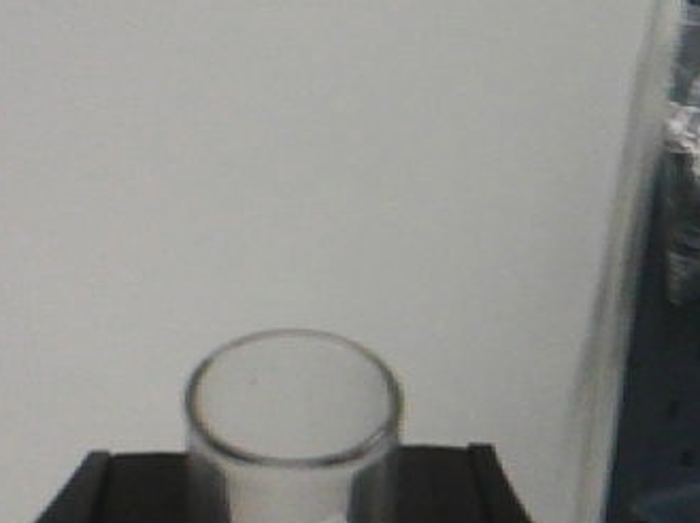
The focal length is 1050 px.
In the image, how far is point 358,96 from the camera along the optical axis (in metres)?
0.808

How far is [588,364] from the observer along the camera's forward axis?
1.019 m

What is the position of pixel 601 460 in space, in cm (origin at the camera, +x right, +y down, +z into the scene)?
(24.3, 19.4, 104.3)

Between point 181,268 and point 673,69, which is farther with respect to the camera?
point 673,69

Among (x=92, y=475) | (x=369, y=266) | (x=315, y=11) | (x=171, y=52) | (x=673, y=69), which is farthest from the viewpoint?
(x=673, y=69)

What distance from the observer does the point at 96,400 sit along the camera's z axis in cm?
74.0

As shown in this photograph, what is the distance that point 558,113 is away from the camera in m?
0.926

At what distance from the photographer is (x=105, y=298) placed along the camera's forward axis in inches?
28.58

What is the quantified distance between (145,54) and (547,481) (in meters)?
0.578

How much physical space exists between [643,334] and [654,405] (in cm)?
7.9

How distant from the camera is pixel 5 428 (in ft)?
2.313

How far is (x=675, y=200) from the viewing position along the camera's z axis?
3.118ft

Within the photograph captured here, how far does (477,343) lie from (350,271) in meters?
0.160

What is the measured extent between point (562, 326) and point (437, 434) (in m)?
0.162

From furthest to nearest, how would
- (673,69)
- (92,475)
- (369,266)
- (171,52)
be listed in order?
(673,69) > (369,266) > (171,52) > (92,475)

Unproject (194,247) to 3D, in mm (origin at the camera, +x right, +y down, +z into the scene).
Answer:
(-113, -10, 757)

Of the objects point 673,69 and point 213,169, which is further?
point 673,69

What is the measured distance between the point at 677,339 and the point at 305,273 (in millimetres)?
417

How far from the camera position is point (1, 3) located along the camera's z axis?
25.45 inches

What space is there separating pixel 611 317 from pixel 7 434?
572 mm

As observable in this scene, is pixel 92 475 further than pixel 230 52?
No

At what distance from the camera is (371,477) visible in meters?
0.103

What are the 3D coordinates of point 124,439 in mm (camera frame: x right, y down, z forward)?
(-164, 129, 757)
